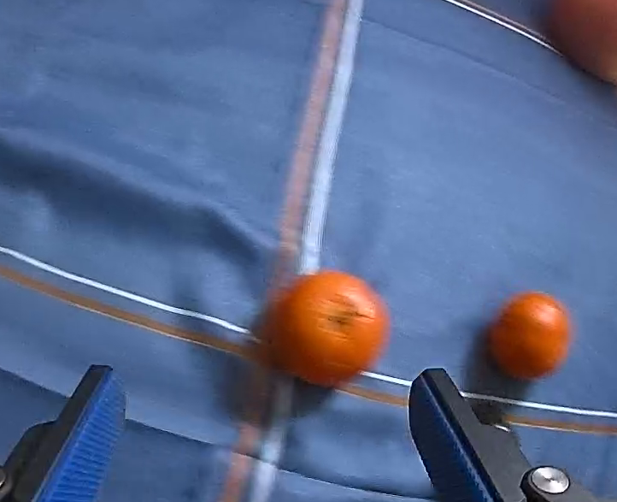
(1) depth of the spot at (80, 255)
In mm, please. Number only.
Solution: 182
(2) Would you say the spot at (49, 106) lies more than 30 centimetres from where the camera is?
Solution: no
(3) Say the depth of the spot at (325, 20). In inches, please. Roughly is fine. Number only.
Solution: 10
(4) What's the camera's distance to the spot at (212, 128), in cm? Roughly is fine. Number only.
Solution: 21
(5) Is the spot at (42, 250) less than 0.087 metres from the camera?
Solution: no
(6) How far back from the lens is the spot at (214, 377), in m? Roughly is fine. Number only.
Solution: 0.18
